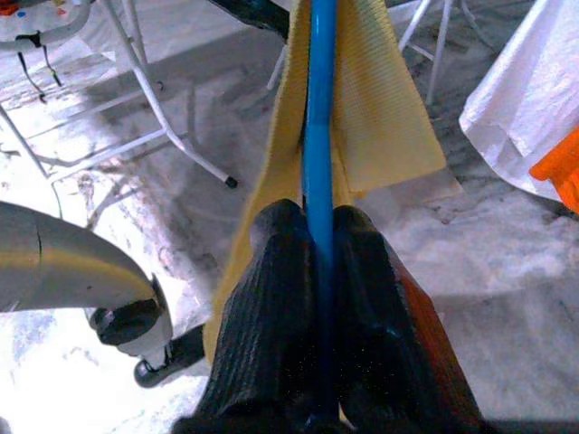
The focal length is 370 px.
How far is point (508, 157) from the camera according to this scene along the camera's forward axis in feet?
2.69

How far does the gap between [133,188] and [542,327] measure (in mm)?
1099

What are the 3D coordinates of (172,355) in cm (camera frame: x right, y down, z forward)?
(-22.8, 27.7, 69.0)

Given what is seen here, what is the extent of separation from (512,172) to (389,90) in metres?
0.90

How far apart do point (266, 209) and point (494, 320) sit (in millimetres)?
889

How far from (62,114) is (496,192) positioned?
55.56 inches

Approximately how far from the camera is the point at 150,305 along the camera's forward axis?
474 mm

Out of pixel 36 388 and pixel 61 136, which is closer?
pixel 36 388

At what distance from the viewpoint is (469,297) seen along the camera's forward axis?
840 millimetres

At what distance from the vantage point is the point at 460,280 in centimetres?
86.1

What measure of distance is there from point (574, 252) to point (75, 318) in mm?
1239

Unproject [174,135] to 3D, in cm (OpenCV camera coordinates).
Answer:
(-33.4, -21.6, 103.0)

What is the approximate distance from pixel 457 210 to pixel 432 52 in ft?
2.45

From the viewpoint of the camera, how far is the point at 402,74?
93mm

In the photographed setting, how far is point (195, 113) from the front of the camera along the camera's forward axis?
1.22 m

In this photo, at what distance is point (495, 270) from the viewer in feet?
2.87

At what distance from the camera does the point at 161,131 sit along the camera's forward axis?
3.280 feet

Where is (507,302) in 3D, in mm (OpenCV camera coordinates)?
(501, 212, 835)

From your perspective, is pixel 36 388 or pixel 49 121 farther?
pixel 49 121

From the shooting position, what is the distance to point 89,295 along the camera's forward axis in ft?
1.24

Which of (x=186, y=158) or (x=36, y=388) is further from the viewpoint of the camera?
(x=186, y=158)
